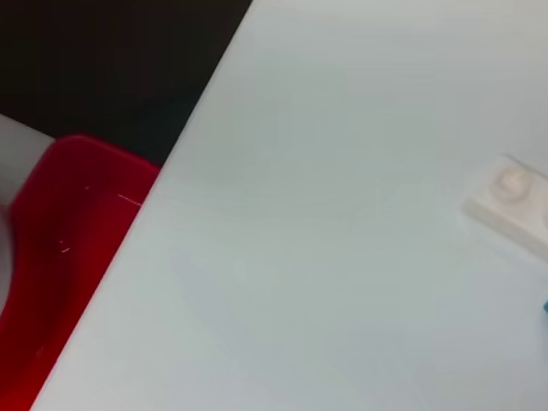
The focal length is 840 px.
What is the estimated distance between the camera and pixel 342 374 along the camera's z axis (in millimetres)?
220

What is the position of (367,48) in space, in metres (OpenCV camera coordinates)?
(0.028, -0.047, 0.258)

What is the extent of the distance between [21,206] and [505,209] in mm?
609

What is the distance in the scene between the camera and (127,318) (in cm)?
22.8

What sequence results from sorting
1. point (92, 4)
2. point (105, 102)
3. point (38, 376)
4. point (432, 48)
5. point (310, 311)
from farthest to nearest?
point (105, 102) > point (92, 4) > point (38, 376) > point (432, 48) > point (310, 311)

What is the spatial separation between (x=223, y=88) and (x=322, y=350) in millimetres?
85

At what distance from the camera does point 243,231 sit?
0.24 meters

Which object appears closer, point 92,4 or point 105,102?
point 92,4

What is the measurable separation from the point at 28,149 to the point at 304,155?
681 millimetres

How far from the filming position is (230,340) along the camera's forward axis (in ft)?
0.74

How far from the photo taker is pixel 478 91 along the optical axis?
0.822 feet

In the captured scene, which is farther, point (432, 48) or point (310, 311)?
point (432, 48)

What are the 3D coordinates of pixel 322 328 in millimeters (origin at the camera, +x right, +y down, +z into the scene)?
(13, 33, 225)

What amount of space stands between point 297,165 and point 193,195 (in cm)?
3.1

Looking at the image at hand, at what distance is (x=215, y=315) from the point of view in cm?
22.7

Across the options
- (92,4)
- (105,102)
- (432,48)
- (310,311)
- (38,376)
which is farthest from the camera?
(105,102)

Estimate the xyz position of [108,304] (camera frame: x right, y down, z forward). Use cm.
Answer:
(-4.5, 2.7, 23.0)

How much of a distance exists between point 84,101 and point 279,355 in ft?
2.85

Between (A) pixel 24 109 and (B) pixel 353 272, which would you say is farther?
(A) pixel 24 109

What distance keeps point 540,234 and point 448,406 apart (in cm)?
5.3

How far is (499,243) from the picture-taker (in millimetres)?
233

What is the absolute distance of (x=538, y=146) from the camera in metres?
0.24

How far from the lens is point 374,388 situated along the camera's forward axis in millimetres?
218
